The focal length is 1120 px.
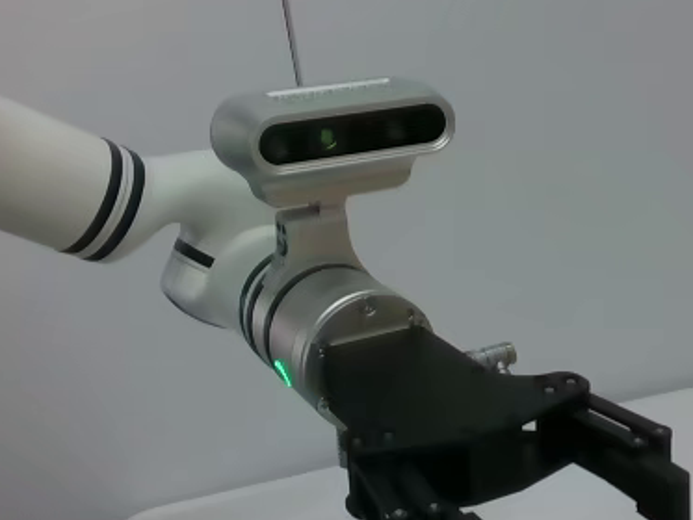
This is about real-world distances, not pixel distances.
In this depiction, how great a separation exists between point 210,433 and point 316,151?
0.477 m

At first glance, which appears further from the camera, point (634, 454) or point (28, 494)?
point (28, 494)

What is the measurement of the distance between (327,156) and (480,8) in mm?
481

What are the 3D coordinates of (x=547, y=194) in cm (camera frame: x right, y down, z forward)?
(16.2, -5.3, 90.0)

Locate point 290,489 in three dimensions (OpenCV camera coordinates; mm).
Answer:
(-41, 169, 840)

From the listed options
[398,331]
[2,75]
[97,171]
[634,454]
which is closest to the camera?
[634,454]

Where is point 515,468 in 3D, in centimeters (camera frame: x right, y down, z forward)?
(5.6, 7.0, 37.2)

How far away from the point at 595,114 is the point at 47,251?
0.436m

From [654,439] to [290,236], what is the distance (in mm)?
180

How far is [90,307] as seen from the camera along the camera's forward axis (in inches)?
33.13

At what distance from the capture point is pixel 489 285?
0.899 m

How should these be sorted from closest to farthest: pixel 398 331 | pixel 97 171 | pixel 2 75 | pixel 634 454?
pixel 634 454
pixel 398 331
pixel 97 171
pixel 2 75

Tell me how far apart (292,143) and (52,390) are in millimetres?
476

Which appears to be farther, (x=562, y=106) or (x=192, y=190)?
(x=562, y=106)

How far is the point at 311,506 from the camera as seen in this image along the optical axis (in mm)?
792

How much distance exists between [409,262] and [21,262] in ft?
0.938

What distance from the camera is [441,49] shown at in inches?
34.33

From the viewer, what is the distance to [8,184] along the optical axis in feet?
1.706

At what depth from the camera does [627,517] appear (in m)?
0.668

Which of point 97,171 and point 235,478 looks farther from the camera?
point 235,478

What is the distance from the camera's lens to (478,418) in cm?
37.0

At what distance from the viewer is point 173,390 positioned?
85.9 centimetres

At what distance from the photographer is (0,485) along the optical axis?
0.842m
